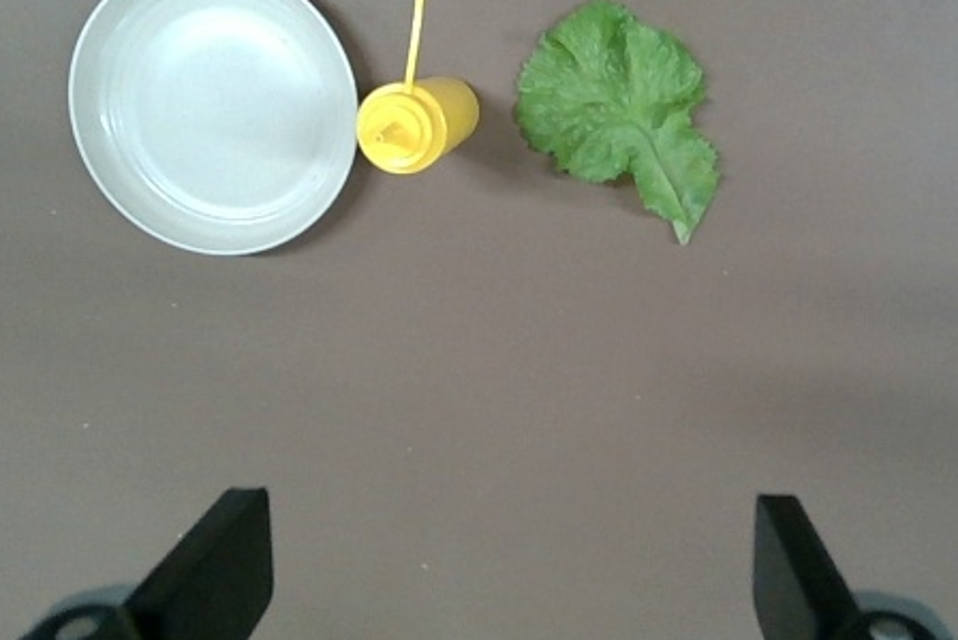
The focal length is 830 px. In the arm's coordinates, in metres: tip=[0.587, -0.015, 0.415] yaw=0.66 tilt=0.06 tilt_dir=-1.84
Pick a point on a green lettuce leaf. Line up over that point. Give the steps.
Green lettuce leaf: pixel (608, 88)
Spot straight below the gripper: (583, 204)
Error right in the picture: about 0.018 m
Error up in the picture: about 0.080 m
Picture right, in the arm's axes = (cos(yaw), sin(yaw)) = (cos(0.66), sin(0.66)) = (0.790, 0.613)
Picture up, in the arm's axes = (-sin(yaw), cos(yaw)) = (-0.613, 0.790)
Move = error right * picture right + error up * picture up = 0.018 * (0.790, 0.613) + 0.080 * (-0.613, 0.790) = (-0.035, 0.074) m
Target = tip + move = (0.587, -0.015) + (-0.035, 0.074) = (0.552, 0.059) m
Length of the move = sqrt((-0.035)^2 + 0.074^2) = 0.082 m
Lined up before the move (within 0.02 m)? 0.082 >= 0.02, so no
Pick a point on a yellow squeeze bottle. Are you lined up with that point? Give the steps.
Yellow squeeze bottle: pixel (413, 120)
Spot straight below the gripper: (583, 204)
Error right in the picture: about -0.080 m
Error up in the picture: about 0.066 m
Picture right, in the arm's axes = (cos(yaw), sin(yaw)) = (cos(0.66), sin(0.66)) = (0.790, 0.613)
Picture up, in the arm's axes = (-sin(yaw), cos(yaw)) = (-0.613, 0.790)
Move = error right * picture right + error up * picture up = -0.080 * (0.790, 0.613) + 0.066 * (-0.613, 0.790) = (-0.104, 0.003) m
Target = tip + move = (0.587, -0.015) + (-0.104, 0.003) = (0.483, -0.012) m
Length of the move = sqrt((-0.104)^2 + 0.003^2) = 0.104 m
Lined up (within 0.02 m)? 0.104 >= 0.02, so no
